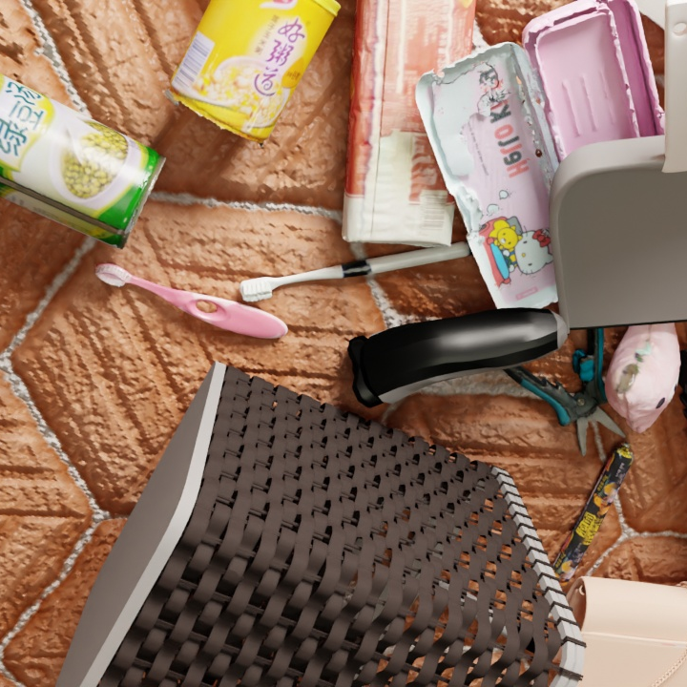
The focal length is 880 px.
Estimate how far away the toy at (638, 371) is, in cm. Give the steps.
Edge pixels: (661, 323), (634, 432)
Real span ≈ 8.7 cm
Span in pixels = √((661 - 634)² + (432 - 323)²) = 112 px
Distance from the camera = focal length × real span / span in pixels = 880 × 8.7 / 112 = 68.4 cm
